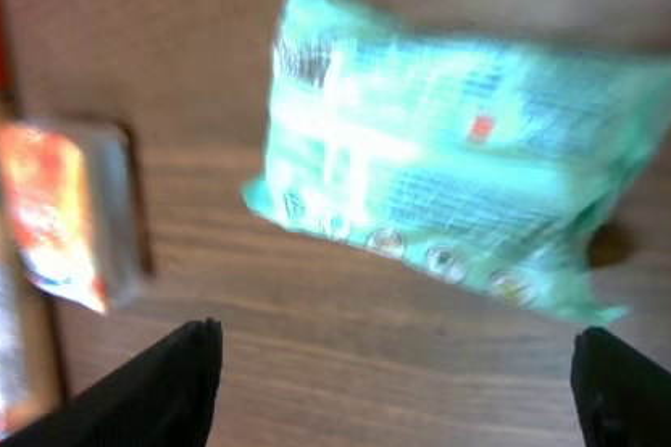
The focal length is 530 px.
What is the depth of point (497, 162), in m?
0.136
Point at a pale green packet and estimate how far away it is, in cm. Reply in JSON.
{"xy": [460, 146], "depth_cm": 13.8}
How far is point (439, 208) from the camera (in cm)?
14.5
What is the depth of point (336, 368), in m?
0.213
